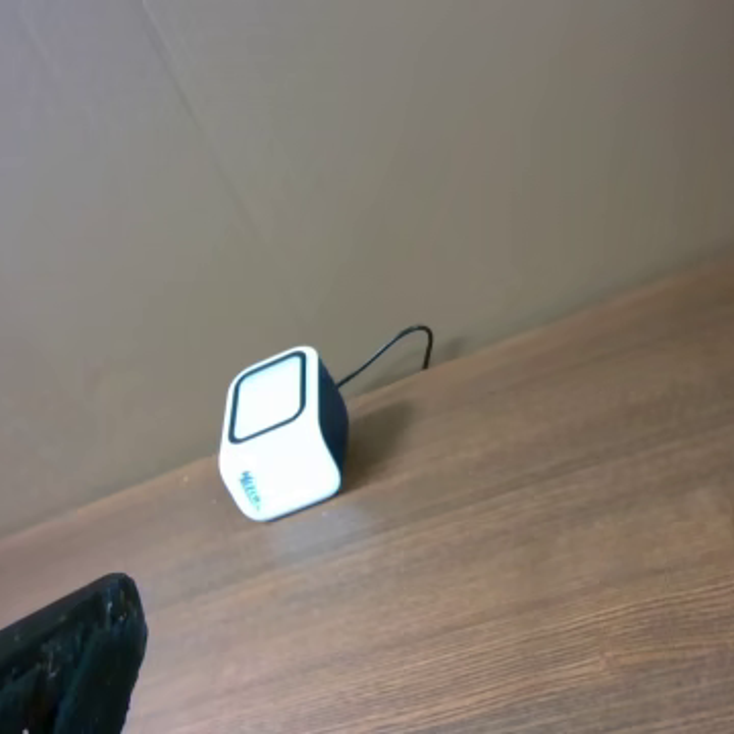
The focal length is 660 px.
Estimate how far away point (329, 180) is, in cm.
59.5
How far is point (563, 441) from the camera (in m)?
0.449
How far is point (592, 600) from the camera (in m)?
0.323
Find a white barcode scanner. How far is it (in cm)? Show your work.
Location: (286, 408)
Opposite edges: (219, 459), (346, 409)
Apparent size = √((346 − 219)² + (459 − 409)²) = 136 px
Physical size ≈ 10.8 cm
Distance from the camera = focal length × physical size / apparent size = 660 × 10.8 / 136 = 52.4 cm
